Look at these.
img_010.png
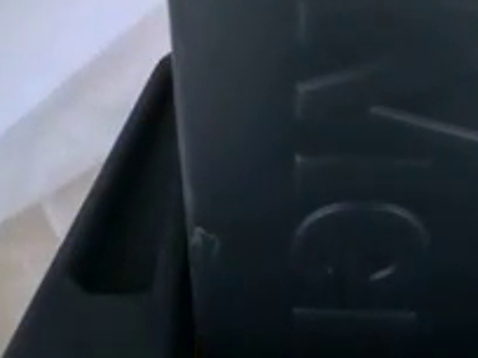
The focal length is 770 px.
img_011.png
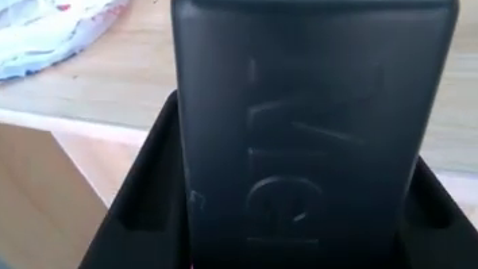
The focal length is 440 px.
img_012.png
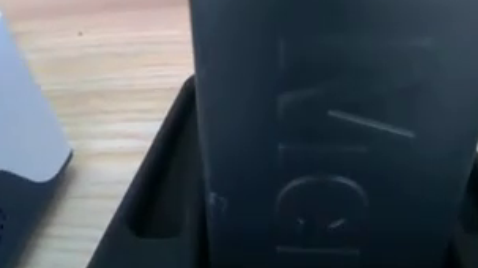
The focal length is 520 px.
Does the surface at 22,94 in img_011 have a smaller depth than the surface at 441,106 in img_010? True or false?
false
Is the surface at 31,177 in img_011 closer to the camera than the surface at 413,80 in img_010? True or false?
false
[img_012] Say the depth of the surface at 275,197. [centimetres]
7.1
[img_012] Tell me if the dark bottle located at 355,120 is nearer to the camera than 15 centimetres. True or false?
true
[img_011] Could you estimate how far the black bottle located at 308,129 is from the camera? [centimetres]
6.4
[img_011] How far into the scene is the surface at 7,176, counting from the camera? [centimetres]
114.1
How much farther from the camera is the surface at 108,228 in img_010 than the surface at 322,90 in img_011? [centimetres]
3.1
